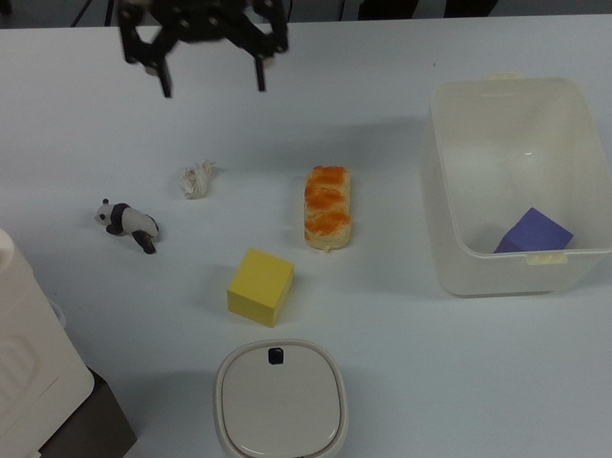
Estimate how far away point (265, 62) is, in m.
0.69
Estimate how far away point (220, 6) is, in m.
0.63
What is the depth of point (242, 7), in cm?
63.4
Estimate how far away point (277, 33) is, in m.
0.65
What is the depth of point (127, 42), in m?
0.66
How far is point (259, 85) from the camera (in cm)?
70.4
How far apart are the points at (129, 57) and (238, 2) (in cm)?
11.7
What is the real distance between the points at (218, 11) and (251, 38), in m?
0.04
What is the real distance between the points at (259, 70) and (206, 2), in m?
0.10
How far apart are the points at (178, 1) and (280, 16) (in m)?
0.09
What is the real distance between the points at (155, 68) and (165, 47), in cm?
3.6
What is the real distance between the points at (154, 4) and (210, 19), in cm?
5.0
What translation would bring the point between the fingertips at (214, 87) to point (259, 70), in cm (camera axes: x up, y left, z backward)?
0.7, -4.5, 3.0
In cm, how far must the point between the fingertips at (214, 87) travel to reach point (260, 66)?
5.8
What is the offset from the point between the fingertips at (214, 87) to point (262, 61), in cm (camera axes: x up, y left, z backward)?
1.5, -4.7, 3.5
